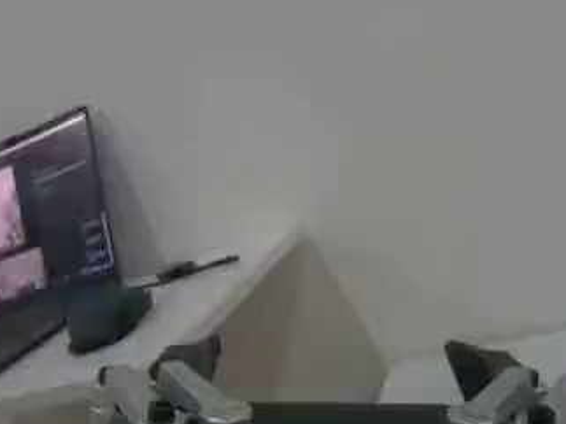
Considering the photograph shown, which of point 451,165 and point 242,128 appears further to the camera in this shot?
point 242,128

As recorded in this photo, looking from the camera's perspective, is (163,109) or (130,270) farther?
(130,270)

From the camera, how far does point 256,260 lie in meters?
0.65

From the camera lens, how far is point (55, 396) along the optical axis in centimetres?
46.6

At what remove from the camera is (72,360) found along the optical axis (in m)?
0.52

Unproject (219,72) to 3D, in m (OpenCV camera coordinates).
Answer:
(-0.080, -0.179, 0.744)

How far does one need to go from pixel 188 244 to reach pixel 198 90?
0.706 feet

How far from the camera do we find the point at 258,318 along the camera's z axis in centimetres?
80.8

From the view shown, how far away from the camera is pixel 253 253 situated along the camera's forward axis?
26.96 inches

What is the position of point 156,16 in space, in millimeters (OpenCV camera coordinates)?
(-164, -255, 759)

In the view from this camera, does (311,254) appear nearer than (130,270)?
Yes

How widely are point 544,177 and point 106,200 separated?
56.2cm

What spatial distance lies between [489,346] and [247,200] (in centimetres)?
35.5

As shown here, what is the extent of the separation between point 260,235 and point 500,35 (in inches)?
15.01

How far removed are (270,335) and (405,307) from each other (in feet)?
0.65

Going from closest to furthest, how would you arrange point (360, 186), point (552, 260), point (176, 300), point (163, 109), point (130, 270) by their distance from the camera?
point (176, 300)
point (552, 260)
point (360, 186)
point (163, 109)
point (130, 270)

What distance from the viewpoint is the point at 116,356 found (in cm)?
48.4

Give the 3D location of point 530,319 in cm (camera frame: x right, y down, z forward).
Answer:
(29.2, 12.7, 67.1)

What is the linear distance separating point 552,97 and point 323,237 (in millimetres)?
316

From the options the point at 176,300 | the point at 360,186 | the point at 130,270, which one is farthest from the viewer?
the point at 130,270

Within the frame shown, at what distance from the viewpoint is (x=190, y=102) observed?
2.523ft

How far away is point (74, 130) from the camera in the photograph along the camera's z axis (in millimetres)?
821

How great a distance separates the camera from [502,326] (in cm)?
68.6
